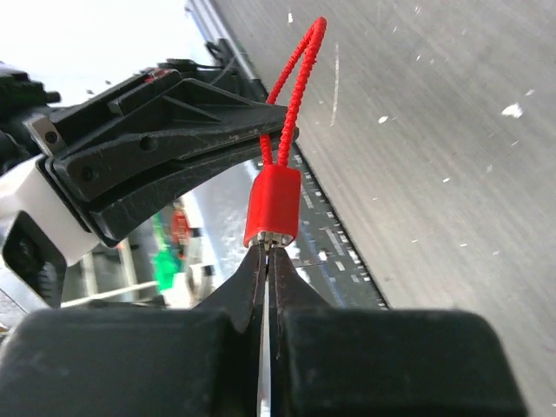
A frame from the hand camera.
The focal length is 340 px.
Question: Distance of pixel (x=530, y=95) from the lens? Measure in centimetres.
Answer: 19.7cm

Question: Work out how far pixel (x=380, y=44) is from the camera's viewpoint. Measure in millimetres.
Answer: 286mm

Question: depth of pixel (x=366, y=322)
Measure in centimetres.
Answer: 3.4cm

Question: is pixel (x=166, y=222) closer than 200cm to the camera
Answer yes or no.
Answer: yes

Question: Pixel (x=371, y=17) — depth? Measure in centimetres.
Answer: 29.0cm

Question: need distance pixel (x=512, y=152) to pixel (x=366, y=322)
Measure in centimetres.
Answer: 23.1cm

